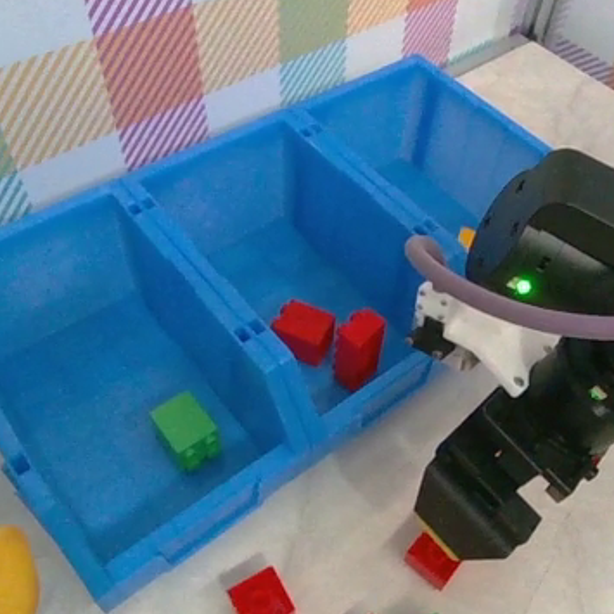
The true width of the green brick is 3.6 cm.
The longest visible dimension of the green brick is 5.2 cm.
